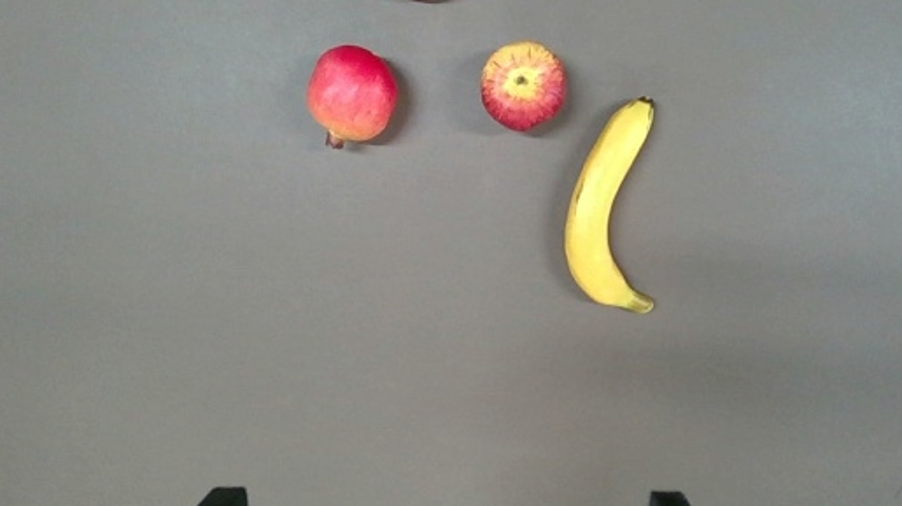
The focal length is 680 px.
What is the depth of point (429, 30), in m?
0.61
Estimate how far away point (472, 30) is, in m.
0.61
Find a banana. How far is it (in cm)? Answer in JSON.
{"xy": [592, 263], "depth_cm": 60.2}
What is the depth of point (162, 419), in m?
0.69
